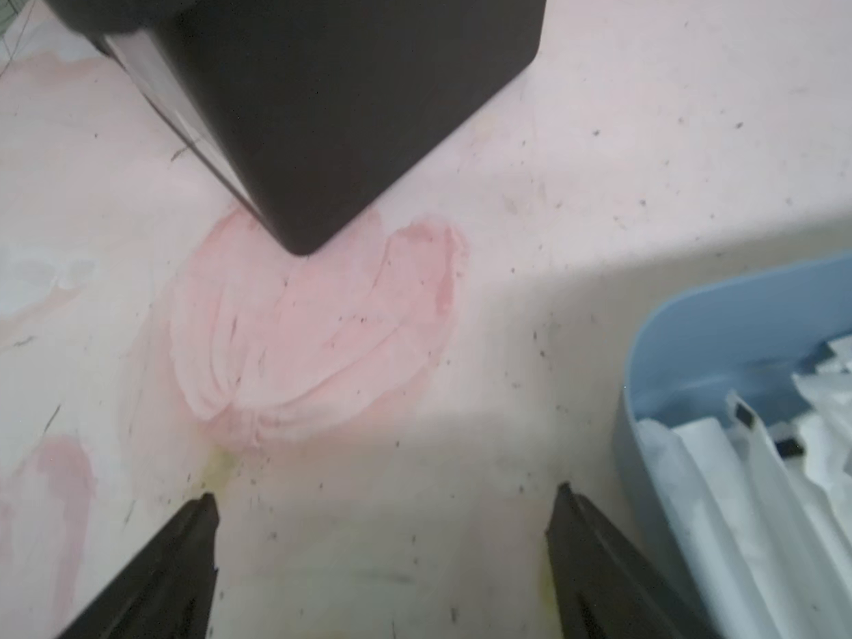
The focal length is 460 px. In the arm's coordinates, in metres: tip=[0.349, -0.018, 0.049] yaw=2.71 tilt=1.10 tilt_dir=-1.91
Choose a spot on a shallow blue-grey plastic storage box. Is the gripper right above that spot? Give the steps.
Shallow blue-grey plastic storage box: at (747, 330)
Going straight down, the gripper lands at: (409, 545)
Gap right in the picture ≈ 0.087 m
Gap up in the picture ≈ 0.038 m
Picture right, in the arm's axes = (cos(yaw), sin(yaw)) = (cos(2.71), sin(2.71)) = (-0.908, 0.418)
Picture up, in the arm's axes = (-sin(yaw), cos(yaw)) = (-0.418, -0.908)
Move = gap right * picture right + gap up * picture up = 0.087 * (-0.908, 0.418) + 0.038 * (-0.418, -0.908) = (-0.095, 0.002) m
New position = tip + move = (0.349, -0.018) + (-0.095, 0.002) = (0.254, -0.016) m
Distance to move = sqrt((-0.095)^2 + 0.002^2) = 0.095 m
Lined up (within 0.02 m)? 0.095 >= 0.02, so no
